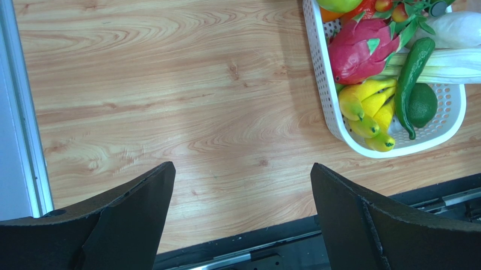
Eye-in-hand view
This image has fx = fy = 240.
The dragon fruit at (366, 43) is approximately 0.11 m in width.
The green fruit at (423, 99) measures 0.05 m across.
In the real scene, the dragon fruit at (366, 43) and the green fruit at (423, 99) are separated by 0.17 m, point to point.
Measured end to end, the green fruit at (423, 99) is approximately 0.08 m.
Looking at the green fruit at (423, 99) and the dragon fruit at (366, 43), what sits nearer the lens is the dragon fruit.
